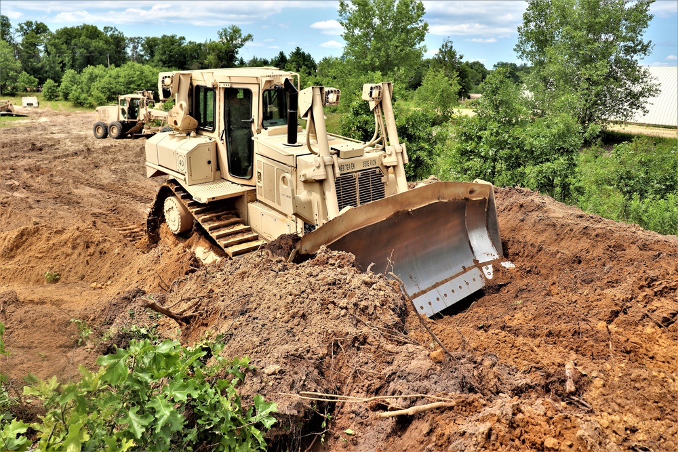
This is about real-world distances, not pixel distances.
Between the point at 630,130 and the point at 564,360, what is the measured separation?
32.8 m

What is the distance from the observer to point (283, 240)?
674 cm

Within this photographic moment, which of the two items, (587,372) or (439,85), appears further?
(439,85)

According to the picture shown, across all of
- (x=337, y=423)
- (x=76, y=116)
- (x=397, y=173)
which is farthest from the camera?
(x=76, y=116)

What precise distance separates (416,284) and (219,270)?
2.46m

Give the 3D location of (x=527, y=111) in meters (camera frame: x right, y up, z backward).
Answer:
(4.86, 2.95, -14.08)

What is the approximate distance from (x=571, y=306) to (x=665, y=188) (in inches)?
294

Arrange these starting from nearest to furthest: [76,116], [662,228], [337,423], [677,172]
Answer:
1. [337,423]
2. [662,228]
3. [677,172]
4. [76,116]

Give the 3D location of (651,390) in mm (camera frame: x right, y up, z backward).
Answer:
(2550, -1343, -4457)

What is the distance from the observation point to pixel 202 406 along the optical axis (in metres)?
3.83

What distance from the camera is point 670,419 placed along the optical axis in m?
4.15

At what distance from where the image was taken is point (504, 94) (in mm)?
13219

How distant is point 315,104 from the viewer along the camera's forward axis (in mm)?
7129

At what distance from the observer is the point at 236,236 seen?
26.7 ft

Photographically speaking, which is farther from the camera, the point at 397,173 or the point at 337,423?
the point at 397,173

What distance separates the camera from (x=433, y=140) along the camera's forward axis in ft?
50.5

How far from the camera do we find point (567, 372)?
4656 mm

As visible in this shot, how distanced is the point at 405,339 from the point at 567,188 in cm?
855

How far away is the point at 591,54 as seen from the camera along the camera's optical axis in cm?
2570

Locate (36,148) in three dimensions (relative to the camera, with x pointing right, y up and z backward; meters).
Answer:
(-11.10, 2.83, -20.05)

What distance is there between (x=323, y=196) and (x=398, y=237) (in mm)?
1172

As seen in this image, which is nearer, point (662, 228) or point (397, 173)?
point (397, 173)

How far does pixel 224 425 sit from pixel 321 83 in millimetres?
24930
